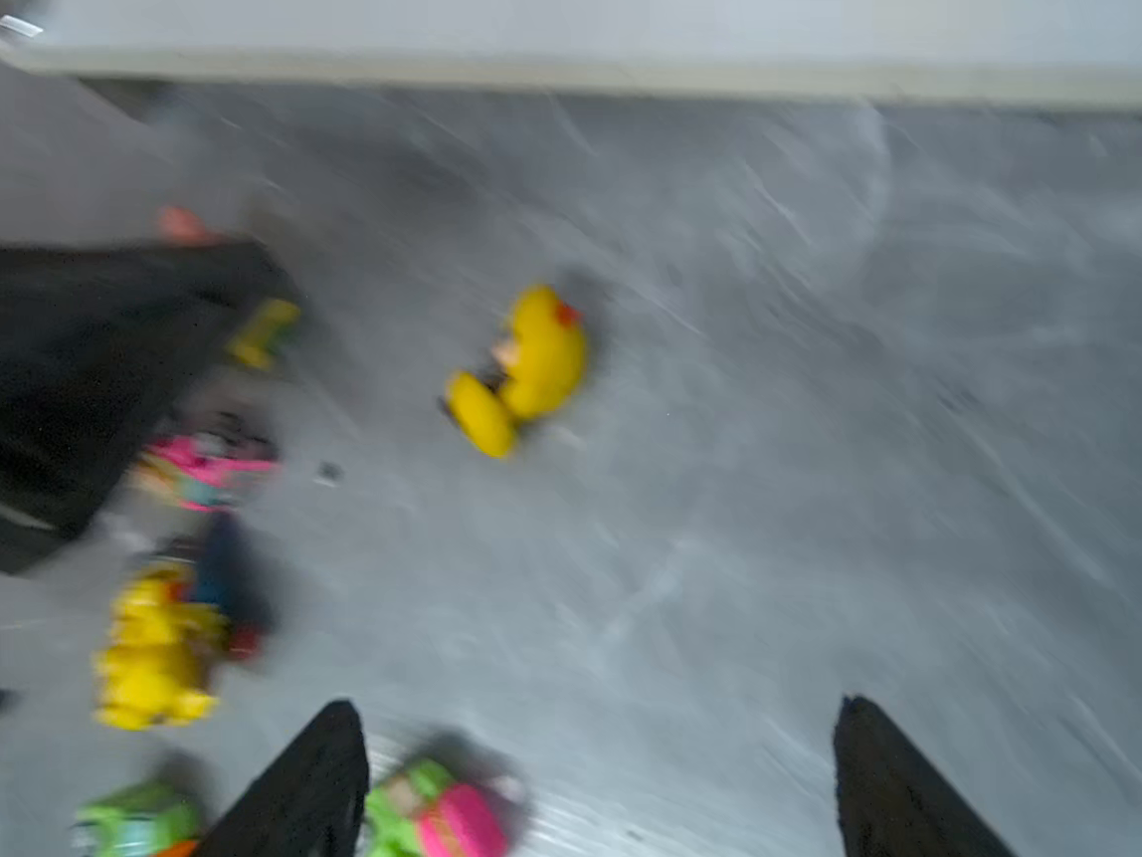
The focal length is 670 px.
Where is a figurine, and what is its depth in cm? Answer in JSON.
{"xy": [529, 381], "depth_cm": 23.3}
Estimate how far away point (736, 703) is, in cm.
22.1
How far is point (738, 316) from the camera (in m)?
0.251
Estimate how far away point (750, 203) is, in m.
0.259
